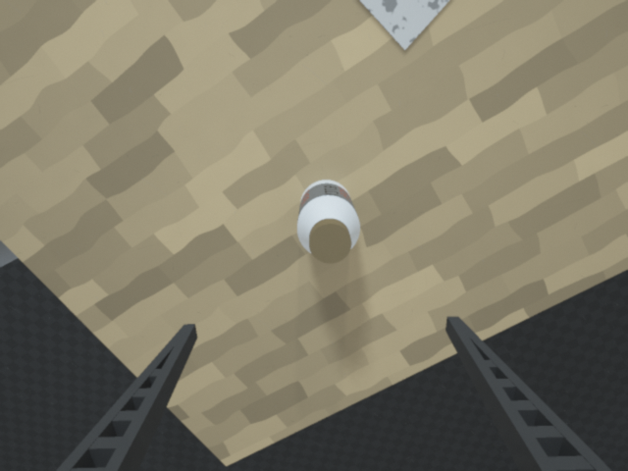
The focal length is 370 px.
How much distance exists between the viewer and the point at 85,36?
30.5cm

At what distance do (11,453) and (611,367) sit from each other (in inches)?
81.78

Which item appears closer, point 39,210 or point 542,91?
point 542,91

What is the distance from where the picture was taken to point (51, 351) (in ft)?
3.818

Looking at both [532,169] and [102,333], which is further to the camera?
[102,333]

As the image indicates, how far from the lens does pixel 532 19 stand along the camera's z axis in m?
0.300

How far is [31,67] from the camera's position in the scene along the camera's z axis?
1.026 feet

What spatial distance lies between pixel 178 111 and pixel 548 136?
13.09 inches

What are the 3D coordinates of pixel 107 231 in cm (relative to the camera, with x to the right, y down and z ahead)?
(-20.4, -0.4, 36.3)

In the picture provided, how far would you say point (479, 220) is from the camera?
35.9cm

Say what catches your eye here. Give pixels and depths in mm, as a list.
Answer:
- bottle (328, 222): 256 mm

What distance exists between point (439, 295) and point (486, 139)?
0.531 ft

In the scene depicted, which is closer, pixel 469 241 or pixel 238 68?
pixel 238 68

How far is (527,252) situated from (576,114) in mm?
134

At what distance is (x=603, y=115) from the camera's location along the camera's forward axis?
0.326 m

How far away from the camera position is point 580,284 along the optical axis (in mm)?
383

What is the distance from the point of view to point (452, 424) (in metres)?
1.267

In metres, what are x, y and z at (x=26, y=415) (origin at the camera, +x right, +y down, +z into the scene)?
(-0.982, 0.614, 1.253)
